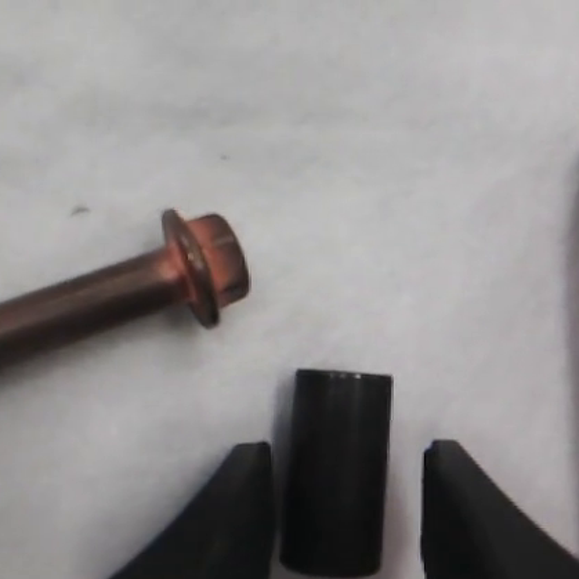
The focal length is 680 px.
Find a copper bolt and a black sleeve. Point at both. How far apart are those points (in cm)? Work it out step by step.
Copper bolt: pixel (78, 306), depth: about 10.7 cm
Black sleeve: pixel (336, 471), depth: about 11.8 cm
Offset in the image plane: about 4.9 cm
Depth offset = 11.8 - 10.7 = 1.1 cm
Straight-line distance = sqrt(offset in the image plane^2 + depth offset^2) = sqrt(4.9^2 + 1.1^2) = 5.0 cm
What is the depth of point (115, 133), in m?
0.118
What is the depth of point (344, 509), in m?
0.117
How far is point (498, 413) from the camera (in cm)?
14.7
